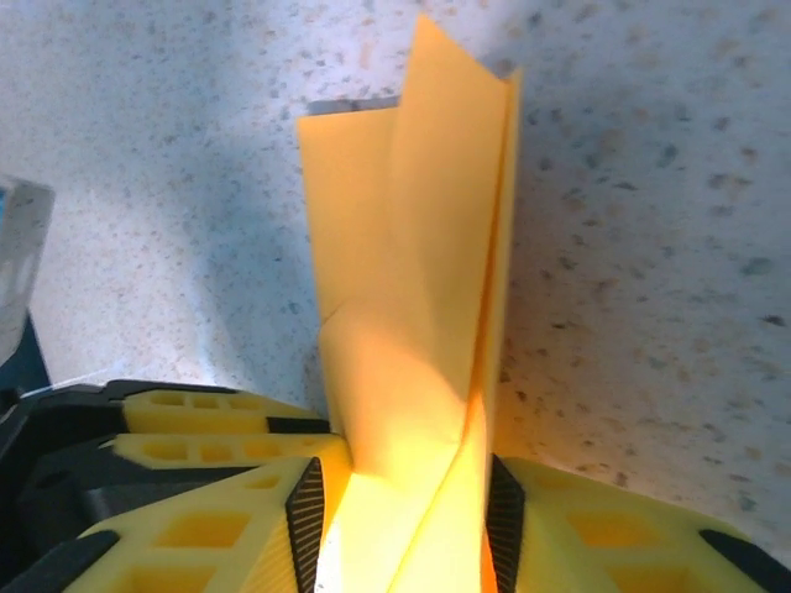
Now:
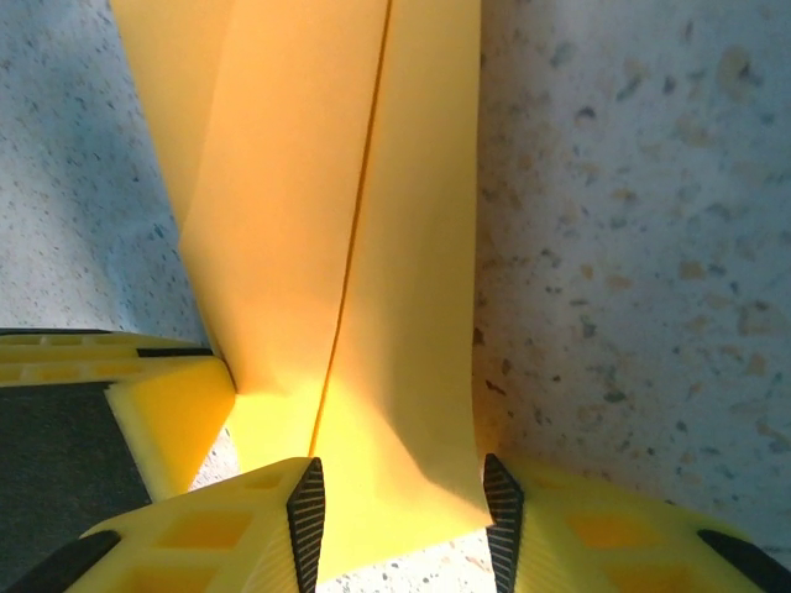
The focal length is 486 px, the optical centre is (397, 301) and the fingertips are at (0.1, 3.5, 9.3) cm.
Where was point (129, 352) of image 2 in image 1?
[260, 422]
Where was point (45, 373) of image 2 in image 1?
[204, 453]
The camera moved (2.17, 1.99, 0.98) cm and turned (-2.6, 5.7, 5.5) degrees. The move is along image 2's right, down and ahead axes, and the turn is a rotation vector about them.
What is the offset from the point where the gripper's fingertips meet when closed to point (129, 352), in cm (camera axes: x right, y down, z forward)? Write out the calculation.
Same point in image 1: (260, 422)
Lens distortion: small
With the camera's turn undone = (260, 422) rotated by (2.6, -5.7, -5.5) degrees = (220, 418)
Shift in x = 220 − 129 = 91 px
Pixels from centre = 220 − 397 = -177 px
Depth = (focal length × move right − pixels from centre × move ahead) ÷ shift = (486 × 2.17 − (-177) × 0.98) ÷ 91 = (1054.62 − (-173.46)) ÷ 91 = 1228.08 ÷ 91 = 13.5 cm
Right of the camera = (x − centre x) × depth ÷ focal length = (129 − 397) × 13.5 ÷ 486 = -7.4 cm
Down from the camera = (y − centre y) × depth ÷ focal length = (352 − 301) × 13.5 ÷ 486 = 1.4 cm
From the fingertips = (right, down, depth) − fingertips = (-7.4, 1.4, 13.5) − (0.1, 3.5, 9.3) = (-7.5, -2.1, 4.2) cm
If I closed now, would that point be between the fingertips? no
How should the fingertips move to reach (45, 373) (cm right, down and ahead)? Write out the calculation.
Same point in image 1: (204, 453)
Lens distortion: small
With the camera's turn undone = (204, 453) rotated by (2.6, -5.7, -5.5) degrees = (164, 456)
Shift in x = 164 − 45 = 119 px
Pixels from centre = 164 − 397 = -233 px
Depth = (focal length × move right − pixels from centre × move ahead) ÷ shift = (486 × 2.17 − (-233) × 0.98) ÷ 119 = (1054.62 − (-228.34)) ÷ 119 = 1282.96 ÷ 119 = 10.8 cm
Right of the camera = (x − centre x) × depth ÷ focal length = (45 − 397) × 10.8 ÷ 486 = -7.8 cm
Down from the camera = (y − centre y) × depth ÷ focal length = (373 − 301) × 10.8 ÷ 486 = 1.6 cm
From the fingertips = (right, down, depth) − fingertips = (-7.8, 1.6, 10.8) − (0.1, 3.5, 9.3) = (-7.9, -1.9, 1.5) cm
If I closed now, would that point be between the fingertips? no
